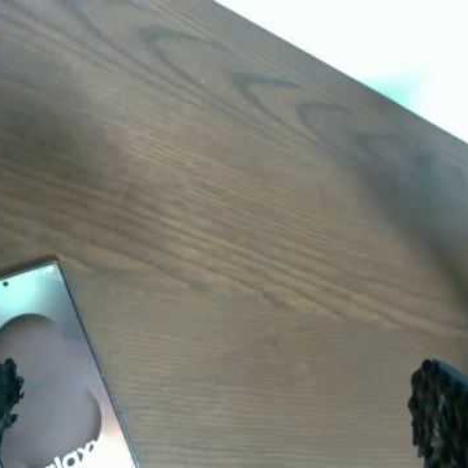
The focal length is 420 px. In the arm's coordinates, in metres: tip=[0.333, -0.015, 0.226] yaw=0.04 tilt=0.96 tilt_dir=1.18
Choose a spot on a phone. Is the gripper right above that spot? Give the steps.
Phone: pixel (13, 316)
Spot straight below the gripper: (31, 395)
Error right in the picture ~ -0.021 m
Error up in the picture ~ 0.050 m
Picture right, in the arm's axes = (cos(yaw), sin(yaw)) = (cos(0.04), sin(0.04)) = (0.999, 0.040)
Picture up, in the arm's axes = (-sin(yaw), cos(yaw)) = (-0.040, 0.999)
Move = error right * picture right + error up * picture up = -0.021 * (0.999, 0.040) + 0.050 * (-0.040, 0.999) = (-0.023, 0.049) m
New position = tip + move = (0.333, -0.015) + (-0.023, 0.049) = (0.310, 0.034) m
Length of the move = sqrt((-0.023)**2 + 0.049**2) = 0.054 m
Lined up (within 0.02 m)? 0.054 >= 0.02, so no
